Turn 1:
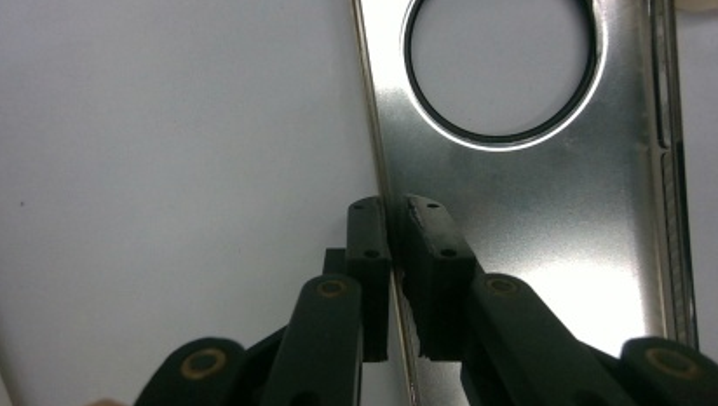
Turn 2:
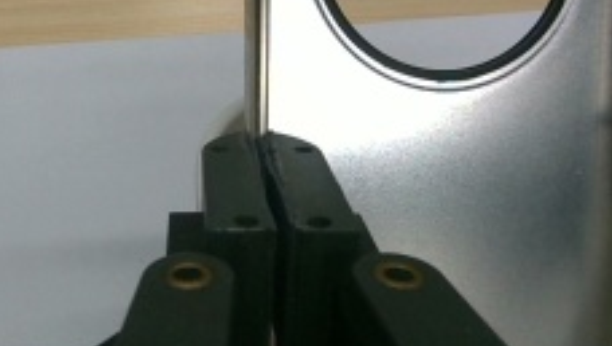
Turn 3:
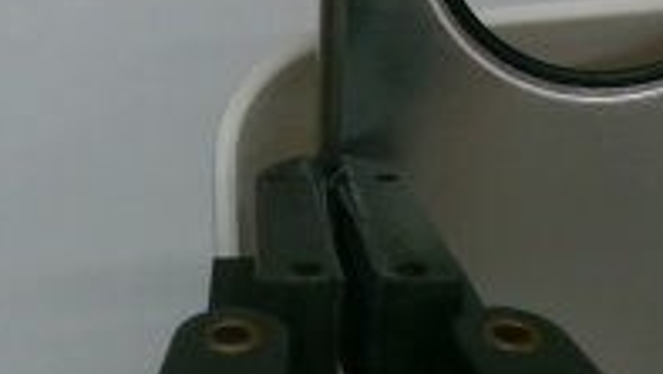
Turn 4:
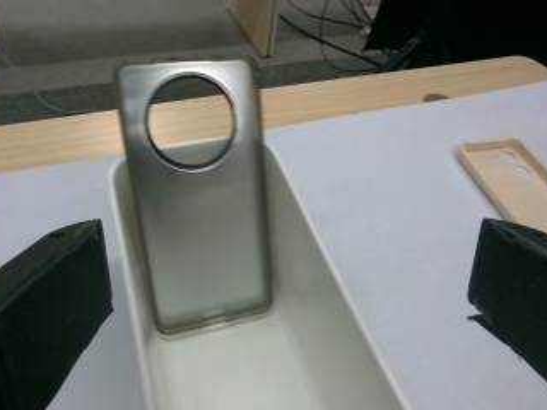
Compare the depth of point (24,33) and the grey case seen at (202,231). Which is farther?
The more distant is point (24,33).
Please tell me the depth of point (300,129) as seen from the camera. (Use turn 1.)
It's about 0.113 m away.
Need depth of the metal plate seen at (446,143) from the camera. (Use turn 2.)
0.129 m, roughly.
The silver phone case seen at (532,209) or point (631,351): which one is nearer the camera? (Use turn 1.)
Point (631,351) is closest.
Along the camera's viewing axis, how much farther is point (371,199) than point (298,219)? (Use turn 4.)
Something like 0.139 m.
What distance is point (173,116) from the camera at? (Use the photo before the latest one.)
That's 0.213 m.
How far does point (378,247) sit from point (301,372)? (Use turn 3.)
Roughly 0.016 m in a straight line.
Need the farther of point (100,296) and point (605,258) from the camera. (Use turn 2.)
Point (100,296).
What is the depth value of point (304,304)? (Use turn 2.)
About 0.080 m.
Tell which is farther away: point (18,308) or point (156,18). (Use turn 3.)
That's point (156,18).
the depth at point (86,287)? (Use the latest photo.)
0.079 m, roughly.
